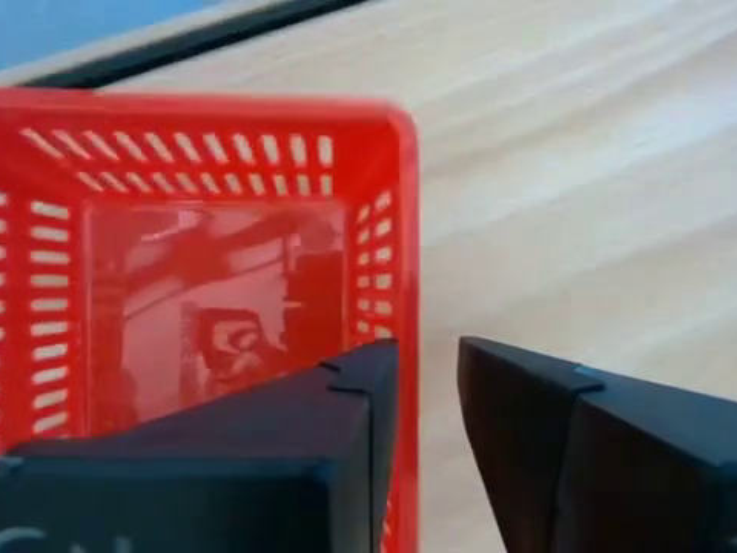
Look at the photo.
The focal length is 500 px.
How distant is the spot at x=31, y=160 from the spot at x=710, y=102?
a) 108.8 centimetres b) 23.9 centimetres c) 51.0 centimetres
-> b
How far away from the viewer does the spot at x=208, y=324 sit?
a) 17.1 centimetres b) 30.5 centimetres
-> a
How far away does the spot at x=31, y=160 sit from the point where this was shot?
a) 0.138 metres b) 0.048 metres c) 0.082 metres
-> a
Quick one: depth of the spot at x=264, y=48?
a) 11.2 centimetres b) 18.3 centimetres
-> b
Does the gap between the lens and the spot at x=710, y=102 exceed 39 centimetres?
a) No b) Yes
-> a
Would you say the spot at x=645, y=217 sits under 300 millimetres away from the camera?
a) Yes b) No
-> a
